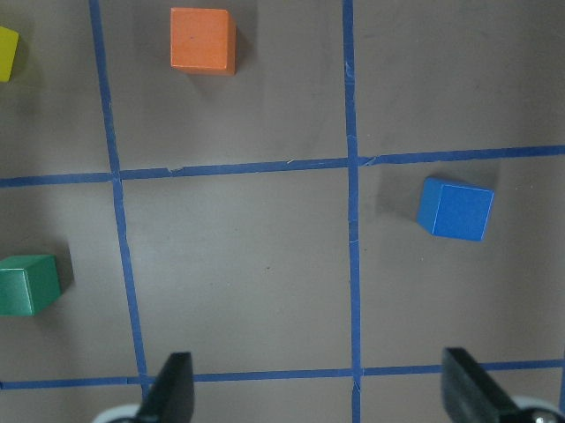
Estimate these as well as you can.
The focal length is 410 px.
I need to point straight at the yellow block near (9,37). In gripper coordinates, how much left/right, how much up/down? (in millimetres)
In the gripper's own frame, pointing the fingers straight at the yellow block near (9,37) calls for a shift of 275 mm to the left and 197 mm up.
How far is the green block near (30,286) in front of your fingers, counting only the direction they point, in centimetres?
23.9 cm in the pointing direction.
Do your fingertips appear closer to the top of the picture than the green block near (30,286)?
No.
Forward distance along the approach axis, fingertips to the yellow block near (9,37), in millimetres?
Looks like 250 mm.
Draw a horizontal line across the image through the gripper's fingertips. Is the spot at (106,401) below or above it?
In the image, the spot at (106,401) is below the gripper's fingertips.
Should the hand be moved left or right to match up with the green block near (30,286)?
Should be left.
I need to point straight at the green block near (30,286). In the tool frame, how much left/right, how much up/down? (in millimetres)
The alignment correction needed for the green block near (30,286) in the gripper's own frame is 263 mm to the left and 43 mm down.
